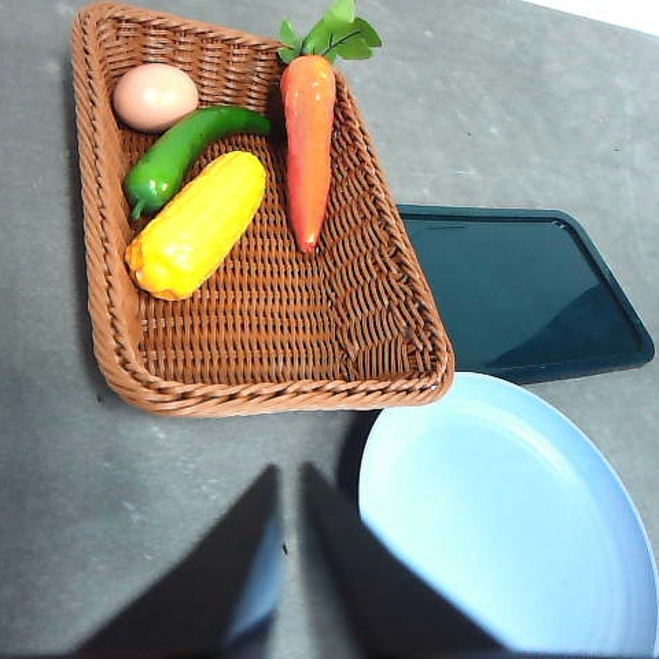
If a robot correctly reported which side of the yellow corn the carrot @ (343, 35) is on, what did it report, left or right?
right
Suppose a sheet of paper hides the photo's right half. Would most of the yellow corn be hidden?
no
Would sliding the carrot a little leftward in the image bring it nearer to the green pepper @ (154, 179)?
yes
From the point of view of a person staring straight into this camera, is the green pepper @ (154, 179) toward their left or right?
right
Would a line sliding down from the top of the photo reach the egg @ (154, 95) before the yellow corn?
yes
